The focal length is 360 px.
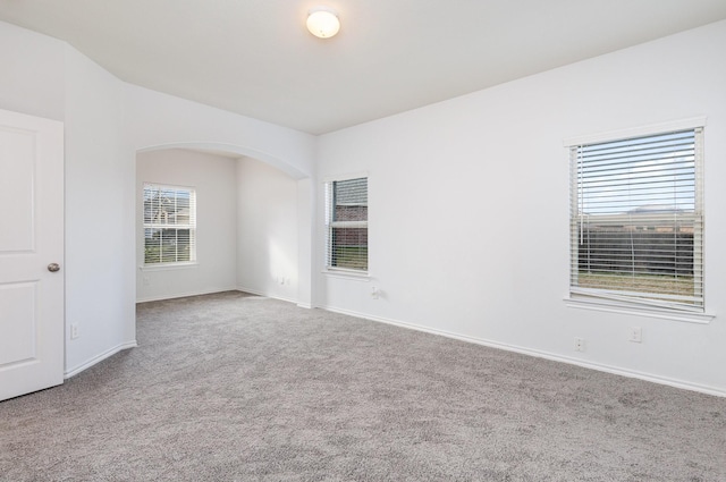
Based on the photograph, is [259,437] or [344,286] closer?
[259,437]

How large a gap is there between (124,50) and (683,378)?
17.2ft

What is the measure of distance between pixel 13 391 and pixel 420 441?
288cm

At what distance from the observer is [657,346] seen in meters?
2.88

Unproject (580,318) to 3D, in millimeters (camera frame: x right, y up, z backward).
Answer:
(1972, -700, -3244)

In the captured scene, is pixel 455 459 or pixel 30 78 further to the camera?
pixel 30 78

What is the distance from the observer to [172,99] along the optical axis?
3973 millimetres

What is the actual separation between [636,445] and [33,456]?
11.0ft

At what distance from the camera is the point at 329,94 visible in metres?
3.95

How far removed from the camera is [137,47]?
2949mm

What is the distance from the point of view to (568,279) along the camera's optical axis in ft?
10.8

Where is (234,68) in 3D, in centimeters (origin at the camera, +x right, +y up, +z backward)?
(-119, 160, -332)

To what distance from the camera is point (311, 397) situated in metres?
2.63

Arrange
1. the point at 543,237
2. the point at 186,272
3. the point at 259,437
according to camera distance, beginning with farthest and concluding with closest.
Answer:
1. the point at 186,272
2. the point at 543,237
3. the point at 259,437

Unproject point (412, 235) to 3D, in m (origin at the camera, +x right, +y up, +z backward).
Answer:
(0.62, 0.07, -4.49)

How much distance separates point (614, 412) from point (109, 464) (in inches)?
121

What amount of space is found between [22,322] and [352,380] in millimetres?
2490

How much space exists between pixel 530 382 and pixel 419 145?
9.34ft

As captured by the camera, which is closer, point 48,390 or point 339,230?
point 48,390

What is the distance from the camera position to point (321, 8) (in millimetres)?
2422

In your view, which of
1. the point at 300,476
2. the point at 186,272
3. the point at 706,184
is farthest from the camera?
the point at 186,272

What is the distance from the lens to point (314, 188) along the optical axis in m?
5.61

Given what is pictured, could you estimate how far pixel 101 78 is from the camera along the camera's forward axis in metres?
3.34
